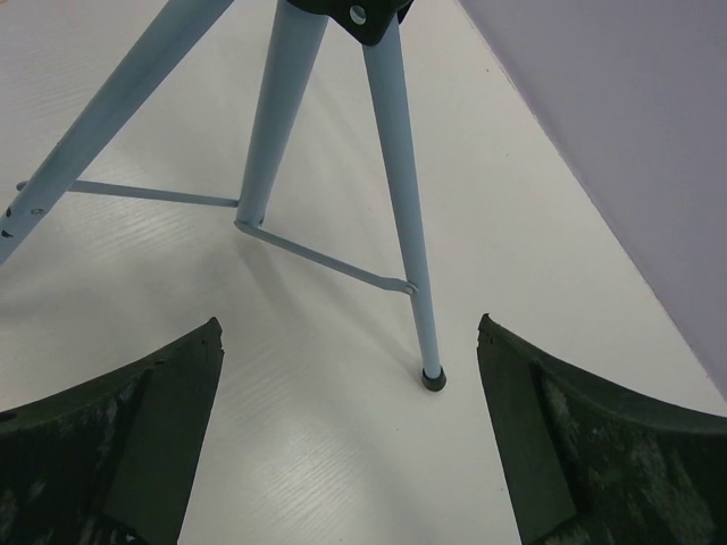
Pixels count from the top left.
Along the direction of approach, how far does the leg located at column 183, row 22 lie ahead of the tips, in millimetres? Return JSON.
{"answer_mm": 61}
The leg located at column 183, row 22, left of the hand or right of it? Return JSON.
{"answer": "left"}
